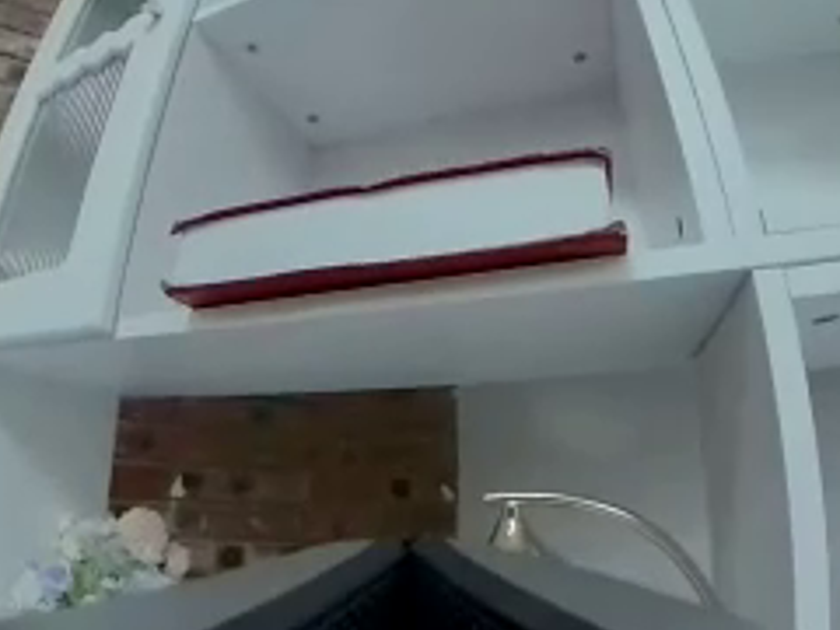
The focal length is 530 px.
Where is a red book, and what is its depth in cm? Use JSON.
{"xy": [393, 232], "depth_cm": 27.7}
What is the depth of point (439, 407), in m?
1.060
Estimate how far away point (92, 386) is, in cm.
61.4
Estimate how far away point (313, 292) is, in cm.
30.1
